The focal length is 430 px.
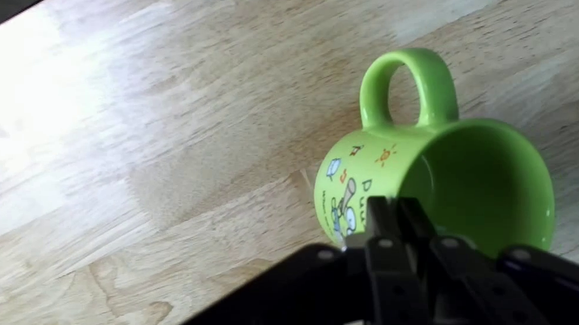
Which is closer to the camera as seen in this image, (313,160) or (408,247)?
(408,247)

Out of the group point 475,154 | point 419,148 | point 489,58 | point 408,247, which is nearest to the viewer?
point 408,247

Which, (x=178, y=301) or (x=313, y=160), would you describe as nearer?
(x=313, y=160)

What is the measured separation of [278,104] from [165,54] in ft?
0.297

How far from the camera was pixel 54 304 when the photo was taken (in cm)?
37.4

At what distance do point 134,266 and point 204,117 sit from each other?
0.453 ft

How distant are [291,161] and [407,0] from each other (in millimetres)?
142

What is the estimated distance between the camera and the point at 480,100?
0.305 m

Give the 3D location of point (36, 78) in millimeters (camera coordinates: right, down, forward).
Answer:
(-190, -63, 341)

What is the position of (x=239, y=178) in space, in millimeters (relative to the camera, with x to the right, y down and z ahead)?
(-38, 12, 336)

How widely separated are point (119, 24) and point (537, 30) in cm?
29.8

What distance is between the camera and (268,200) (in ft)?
1.104

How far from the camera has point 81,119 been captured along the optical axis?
1.123ft

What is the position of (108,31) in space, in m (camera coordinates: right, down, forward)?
(-0.131, -0.095, 0.328)

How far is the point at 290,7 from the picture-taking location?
31.0 cm

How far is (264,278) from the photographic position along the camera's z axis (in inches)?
4.34

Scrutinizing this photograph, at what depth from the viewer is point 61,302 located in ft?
1.223

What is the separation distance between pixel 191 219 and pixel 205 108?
89 millimetres

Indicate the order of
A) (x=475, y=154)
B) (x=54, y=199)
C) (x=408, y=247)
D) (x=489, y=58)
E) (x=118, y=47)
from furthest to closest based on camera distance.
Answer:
(x=54, y=199) > (x=118, y=47) > (x=489, y=58) > (x=475, y=154) > (x=408, y=247)

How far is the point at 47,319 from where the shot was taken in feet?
1.237

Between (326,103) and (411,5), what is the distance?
0.090m

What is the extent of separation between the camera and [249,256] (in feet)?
1.136
